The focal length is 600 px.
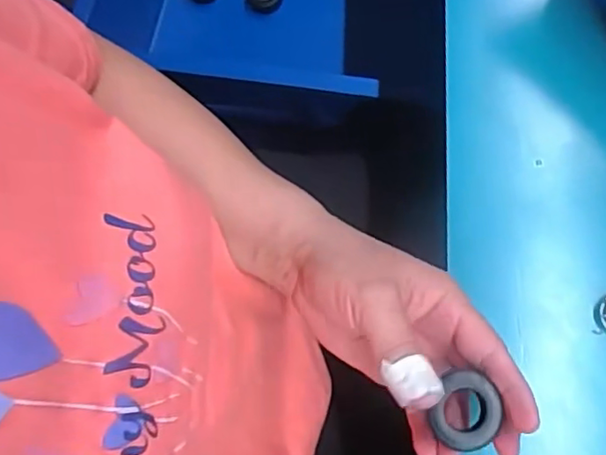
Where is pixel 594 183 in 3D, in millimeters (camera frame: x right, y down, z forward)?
(191, -28, 365)

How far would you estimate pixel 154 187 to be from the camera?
29.7cm

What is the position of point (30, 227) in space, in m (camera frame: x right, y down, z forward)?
(-0.098, -0.001, 0.246)

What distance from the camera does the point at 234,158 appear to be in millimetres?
371

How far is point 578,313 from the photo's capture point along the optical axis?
346 mm

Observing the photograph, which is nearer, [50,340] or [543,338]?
[50,340]

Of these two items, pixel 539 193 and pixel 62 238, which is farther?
pixel 539 193

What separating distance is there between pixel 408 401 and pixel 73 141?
0.604ft

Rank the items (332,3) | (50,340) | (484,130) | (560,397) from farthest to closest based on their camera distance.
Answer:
(332,3) → (484,130) → (560,397) → (50,340)

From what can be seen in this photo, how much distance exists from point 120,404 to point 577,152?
0.300m

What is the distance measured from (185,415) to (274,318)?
0.122 meters

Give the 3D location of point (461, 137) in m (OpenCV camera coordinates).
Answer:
(0.105, -0.059, 0.382)

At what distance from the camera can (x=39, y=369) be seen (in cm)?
23.4

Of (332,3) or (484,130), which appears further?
(332,3)

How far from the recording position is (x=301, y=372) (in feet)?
1.422

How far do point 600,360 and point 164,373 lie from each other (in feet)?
0.795

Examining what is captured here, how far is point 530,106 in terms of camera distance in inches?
15.10

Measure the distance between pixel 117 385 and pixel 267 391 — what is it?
0.154 m

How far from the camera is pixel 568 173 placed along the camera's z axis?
0.369 meters

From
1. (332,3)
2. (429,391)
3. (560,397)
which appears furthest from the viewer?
(332,3)

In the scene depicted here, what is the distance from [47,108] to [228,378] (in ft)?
0.566

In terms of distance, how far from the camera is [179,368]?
0.298m

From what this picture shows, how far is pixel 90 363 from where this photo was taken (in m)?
0.251
